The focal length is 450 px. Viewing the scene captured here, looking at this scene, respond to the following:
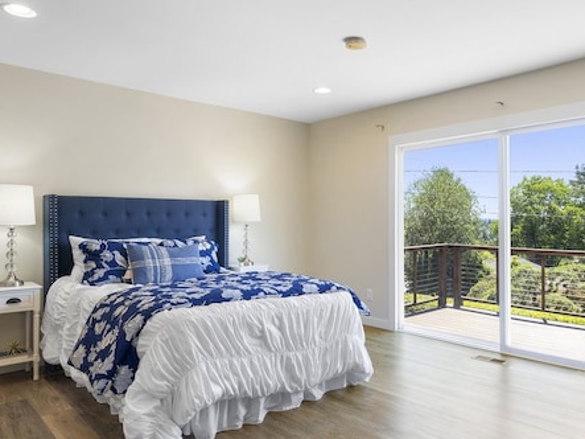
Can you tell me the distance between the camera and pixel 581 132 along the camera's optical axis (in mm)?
3577

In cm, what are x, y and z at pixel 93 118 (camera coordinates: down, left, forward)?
(-91, 179, 431)

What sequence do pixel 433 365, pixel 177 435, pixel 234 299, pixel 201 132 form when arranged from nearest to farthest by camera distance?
1. pixel 177 435
2. pixel 234 299
3. pixel 433 365
4. pixel 201 132

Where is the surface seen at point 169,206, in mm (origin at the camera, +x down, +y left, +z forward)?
(-120, 1202, 4622)

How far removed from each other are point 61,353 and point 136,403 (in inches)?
57.9

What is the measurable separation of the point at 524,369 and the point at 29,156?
4.44 m

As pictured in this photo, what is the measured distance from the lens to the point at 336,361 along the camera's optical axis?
3.10 m

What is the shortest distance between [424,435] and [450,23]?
8.33 ft

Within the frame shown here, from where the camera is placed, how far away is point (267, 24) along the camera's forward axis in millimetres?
3024

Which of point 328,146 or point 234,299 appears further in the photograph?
point 328,146

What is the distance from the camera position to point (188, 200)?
15.8 ft

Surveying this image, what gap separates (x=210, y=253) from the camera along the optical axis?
4338mm

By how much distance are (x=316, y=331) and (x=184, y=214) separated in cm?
224

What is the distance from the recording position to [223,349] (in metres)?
2.61

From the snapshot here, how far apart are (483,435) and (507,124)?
106 inches

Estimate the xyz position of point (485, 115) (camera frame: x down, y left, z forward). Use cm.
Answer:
(-96, -180, 412)

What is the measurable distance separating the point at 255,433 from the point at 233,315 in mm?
681

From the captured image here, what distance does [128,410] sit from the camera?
2.35 metres

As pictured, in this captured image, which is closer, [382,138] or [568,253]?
[568,253]

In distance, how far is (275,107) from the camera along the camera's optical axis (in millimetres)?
5196

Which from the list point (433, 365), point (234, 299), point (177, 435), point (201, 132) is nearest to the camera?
point (177, 435)

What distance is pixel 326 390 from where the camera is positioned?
3.20m
